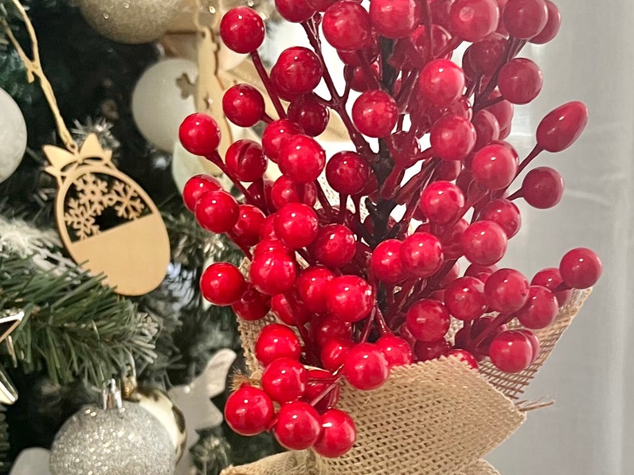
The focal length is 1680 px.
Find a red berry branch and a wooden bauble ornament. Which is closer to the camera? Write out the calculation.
Red berry branch: pixel (393, 81), depth ~ 66.2 cm
Wooden bauble ornament: pixel (107, 219), depth ~ 96.9 cm
Depths: 66.2 < 96.9
Answer: red berry branch
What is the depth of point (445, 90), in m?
0.614
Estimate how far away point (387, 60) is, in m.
0.657
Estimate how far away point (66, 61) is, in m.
0.996
